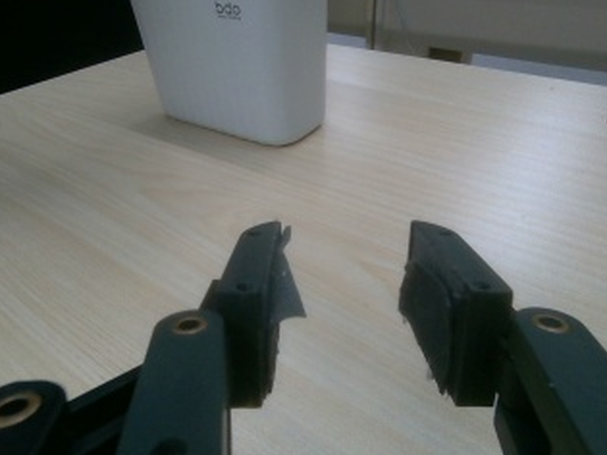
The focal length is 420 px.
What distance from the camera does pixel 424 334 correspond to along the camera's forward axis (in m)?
0.089

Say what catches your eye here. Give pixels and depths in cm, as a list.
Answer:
- cup (234, 64): 28.6 cm

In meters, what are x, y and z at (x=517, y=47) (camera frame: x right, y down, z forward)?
(0.726, -0.612, 1.406)

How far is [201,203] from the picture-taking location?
10.43 inches

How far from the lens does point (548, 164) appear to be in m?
0.281

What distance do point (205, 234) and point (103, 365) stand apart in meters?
0.089

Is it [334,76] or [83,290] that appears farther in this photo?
[334,76]

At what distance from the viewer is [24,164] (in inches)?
12.36

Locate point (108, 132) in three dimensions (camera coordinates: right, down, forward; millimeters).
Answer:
(-164, -80, 353)

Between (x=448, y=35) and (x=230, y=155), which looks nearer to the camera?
(x=230, y=155)

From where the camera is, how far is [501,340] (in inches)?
2.89

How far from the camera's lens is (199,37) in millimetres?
289

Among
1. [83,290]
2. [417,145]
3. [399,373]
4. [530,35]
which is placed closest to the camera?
[399,373]

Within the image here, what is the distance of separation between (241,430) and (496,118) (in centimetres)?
31.0

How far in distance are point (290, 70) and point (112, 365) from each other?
0.681ft

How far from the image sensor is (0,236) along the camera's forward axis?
0.811 feet

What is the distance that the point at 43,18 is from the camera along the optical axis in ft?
2.281

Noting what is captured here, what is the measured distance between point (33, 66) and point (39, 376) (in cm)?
71.3
